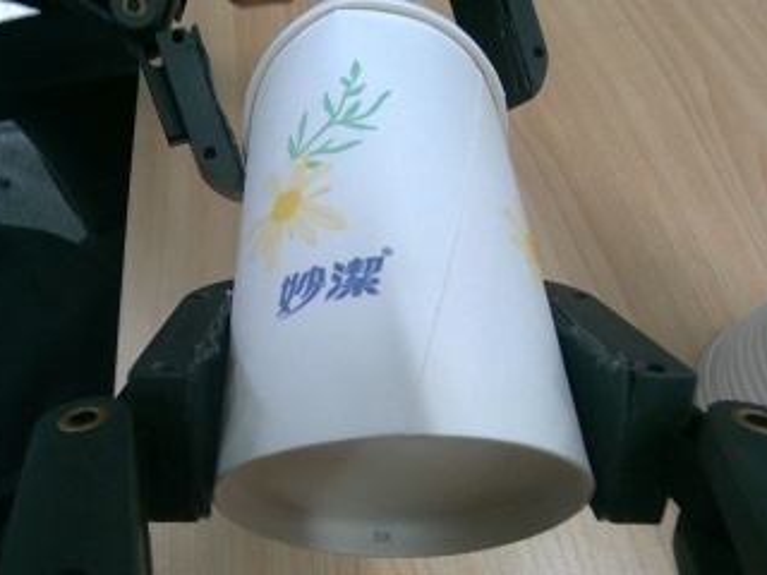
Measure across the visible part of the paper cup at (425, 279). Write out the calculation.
Real span: about 4.8 cm
Opposite edges: (236, 279), (538, 279)
Span in pixels = 538 - 236 = 302 px
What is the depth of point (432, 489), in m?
0.078
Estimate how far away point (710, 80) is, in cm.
30.1
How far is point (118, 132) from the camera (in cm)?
41.2
